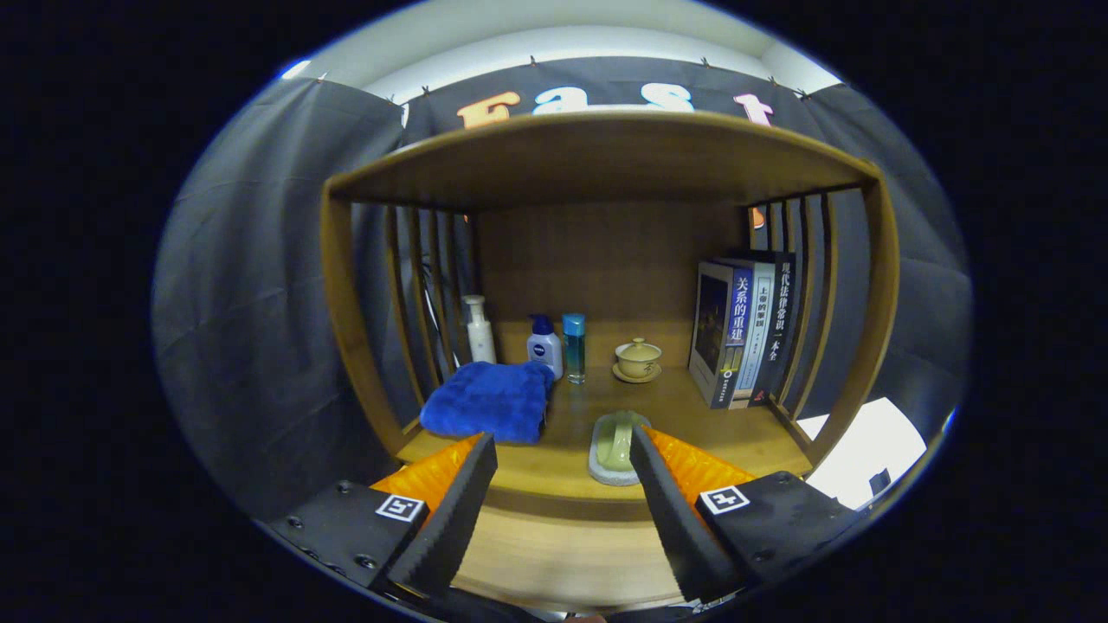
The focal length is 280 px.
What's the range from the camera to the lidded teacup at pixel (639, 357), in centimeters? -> About 48.5 centimeters from the camera.
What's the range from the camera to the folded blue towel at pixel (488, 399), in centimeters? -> About 37.1 centimeters from the camera.
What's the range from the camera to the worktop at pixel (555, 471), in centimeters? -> About 29.7 centimeters from the camera.
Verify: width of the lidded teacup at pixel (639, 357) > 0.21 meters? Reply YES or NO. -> NO
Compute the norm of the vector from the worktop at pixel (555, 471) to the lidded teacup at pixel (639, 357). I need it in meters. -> It's about 0.272 meters.
